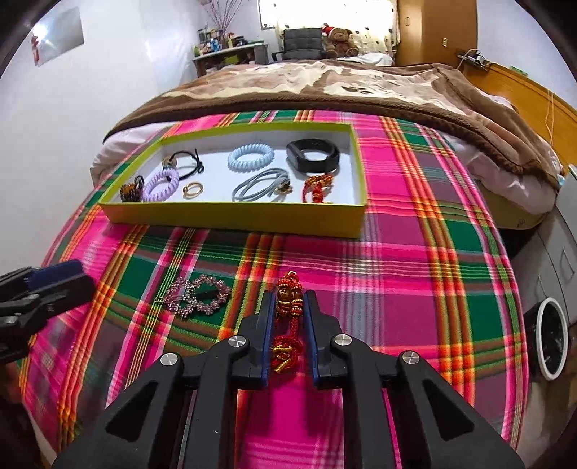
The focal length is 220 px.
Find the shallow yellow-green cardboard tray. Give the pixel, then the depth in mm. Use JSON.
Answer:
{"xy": [234, 217], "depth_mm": 164}

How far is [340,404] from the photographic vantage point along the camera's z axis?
9.5cm

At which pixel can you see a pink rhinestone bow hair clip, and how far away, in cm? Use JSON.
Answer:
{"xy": [198, 298], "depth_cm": 14.2}

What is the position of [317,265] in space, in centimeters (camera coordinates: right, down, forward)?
(2.1, 1.6, 15.3)

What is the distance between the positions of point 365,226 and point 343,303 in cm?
6.9

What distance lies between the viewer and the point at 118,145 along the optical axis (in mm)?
516

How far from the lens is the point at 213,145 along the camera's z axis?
0.896ft

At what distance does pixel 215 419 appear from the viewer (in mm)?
43

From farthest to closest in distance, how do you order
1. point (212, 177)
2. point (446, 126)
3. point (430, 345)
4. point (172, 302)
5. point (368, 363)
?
point (446, 126) > point (212, 177) > point (172, 302) > point (430, 345) > point (368, 363)

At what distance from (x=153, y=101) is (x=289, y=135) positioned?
0.819 metres

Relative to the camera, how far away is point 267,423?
0.091 metres

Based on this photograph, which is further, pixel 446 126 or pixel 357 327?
pixel 446 126

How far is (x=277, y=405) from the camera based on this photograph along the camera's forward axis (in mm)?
98

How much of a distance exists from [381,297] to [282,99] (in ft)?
1.644

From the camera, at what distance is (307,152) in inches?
9.76

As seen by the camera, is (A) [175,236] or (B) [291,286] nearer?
(B) [291,286]

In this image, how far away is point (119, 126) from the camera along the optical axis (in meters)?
0.552

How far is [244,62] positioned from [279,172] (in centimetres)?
252.5

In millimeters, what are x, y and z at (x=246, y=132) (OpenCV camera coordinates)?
(-51, -140, 257)
